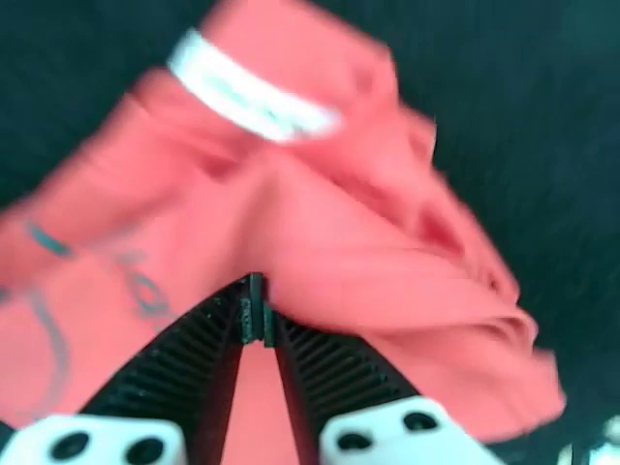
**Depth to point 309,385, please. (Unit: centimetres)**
8.8 centimetres

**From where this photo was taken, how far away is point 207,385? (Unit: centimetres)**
8.8 centimetres

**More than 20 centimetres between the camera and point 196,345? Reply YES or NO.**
NO

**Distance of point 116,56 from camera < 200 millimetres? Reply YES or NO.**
YES

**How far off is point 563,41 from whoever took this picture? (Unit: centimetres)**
12.5 centimetres

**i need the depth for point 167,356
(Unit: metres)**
0.092 metres

